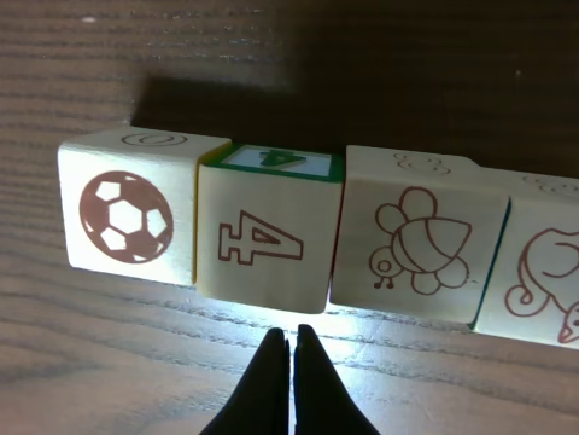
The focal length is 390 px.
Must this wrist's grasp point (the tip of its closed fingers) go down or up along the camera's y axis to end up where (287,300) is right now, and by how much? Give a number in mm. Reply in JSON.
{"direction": "up", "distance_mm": 17}

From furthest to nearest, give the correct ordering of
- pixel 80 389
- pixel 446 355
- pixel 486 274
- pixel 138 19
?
pixel 80 389
pixel 446 355
pixel 138 19
pixel 486 274

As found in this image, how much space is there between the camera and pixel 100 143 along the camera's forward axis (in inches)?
3.29

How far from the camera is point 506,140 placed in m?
0.096

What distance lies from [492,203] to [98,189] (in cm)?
7.8

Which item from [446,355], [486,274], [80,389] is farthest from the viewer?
[80,389]

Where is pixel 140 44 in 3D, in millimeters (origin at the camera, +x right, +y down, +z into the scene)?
(-38, -44, 99)

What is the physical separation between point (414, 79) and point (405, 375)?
87mm

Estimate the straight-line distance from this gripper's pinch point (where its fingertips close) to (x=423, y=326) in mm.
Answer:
47

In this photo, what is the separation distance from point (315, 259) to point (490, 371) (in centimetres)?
7.8

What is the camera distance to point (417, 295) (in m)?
0.079

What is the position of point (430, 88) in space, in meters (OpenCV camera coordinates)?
(0.034, -0.031, 0.094)

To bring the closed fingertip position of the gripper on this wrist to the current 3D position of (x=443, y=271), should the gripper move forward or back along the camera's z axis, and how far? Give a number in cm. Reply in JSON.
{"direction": "back", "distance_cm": 1.8}

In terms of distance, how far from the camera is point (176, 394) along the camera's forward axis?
13.8cm

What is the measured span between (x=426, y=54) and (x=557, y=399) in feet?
0.357

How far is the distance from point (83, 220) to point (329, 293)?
56 mm

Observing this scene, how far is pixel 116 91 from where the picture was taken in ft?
0.340

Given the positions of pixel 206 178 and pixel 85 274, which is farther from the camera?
pixel 85 274

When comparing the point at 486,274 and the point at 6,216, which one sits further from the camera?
the point at 6,216

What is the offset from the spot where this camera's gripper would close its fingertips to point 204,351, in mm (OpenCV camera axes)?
(-27, 10, 35)

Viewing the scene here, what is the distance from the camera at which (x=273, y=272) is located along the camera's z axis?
0.268 feet

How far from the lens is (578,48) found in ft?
0.287

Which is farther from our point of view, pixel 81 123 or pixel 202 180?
pixel 81 123

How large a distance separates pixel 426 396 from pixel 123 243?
10.3 centimetres

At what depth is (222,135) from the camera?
4.10 inches

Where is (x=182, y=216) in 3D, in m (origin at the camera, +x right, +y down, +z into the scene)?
(-0.022, 0.000, 0.080)

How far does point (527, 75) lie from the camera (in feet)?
0.297
